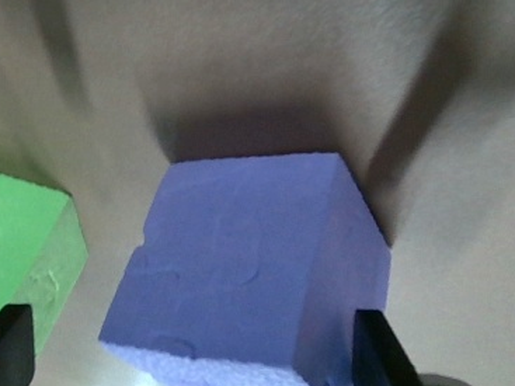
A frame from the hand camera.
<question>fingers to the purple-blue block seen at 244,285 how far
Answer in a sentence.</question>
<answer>The gap from the gripper tips to the purple-blue block seen at 244,285 is around 1.7 inches.</answer>
